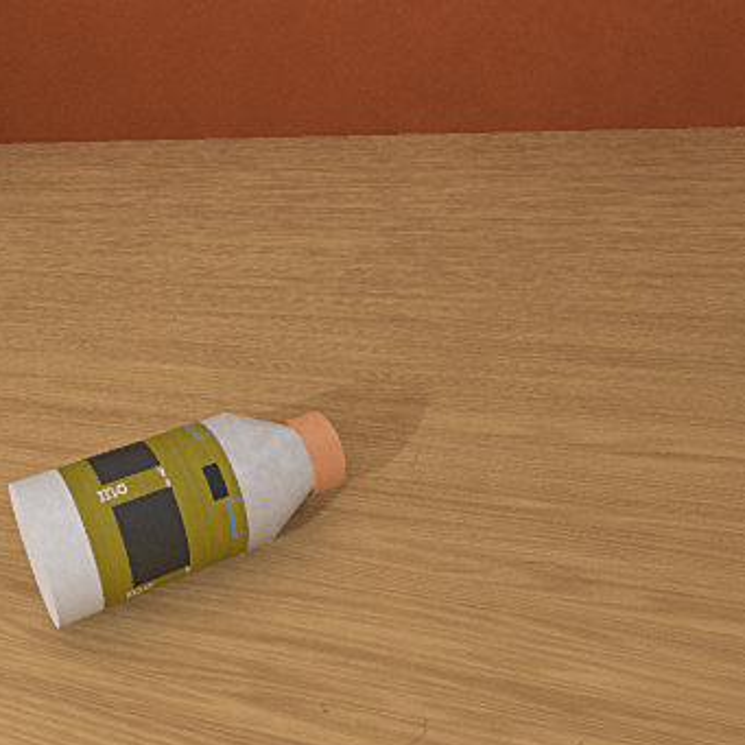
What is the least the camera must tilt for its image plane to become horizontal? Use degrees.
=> 65
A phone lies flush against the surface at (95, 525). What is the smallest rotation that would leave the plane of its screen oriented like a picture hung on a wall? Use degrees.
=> 38
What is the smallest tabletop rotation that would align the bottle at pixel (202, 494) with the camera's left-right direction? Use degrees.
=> 34
